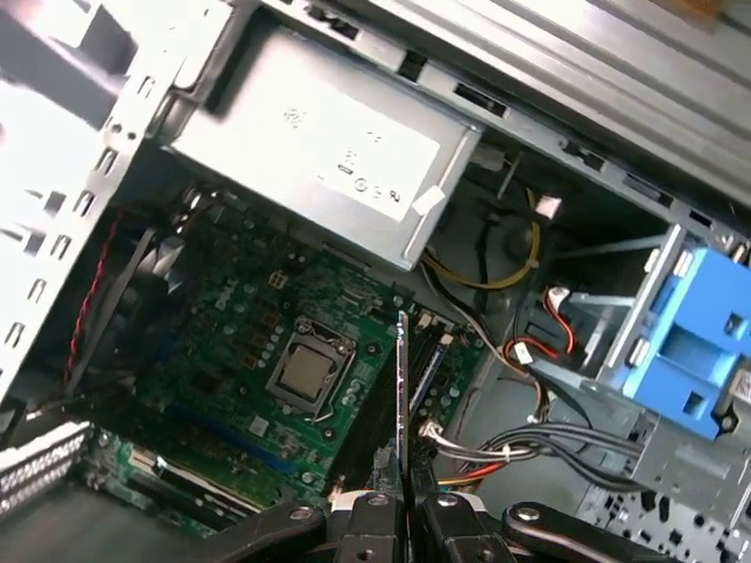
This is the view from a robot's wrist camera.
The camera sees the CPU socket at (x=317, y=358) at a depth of 36.2 centimeters.
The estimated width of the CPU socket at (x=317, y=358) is 5.0 centimeters.
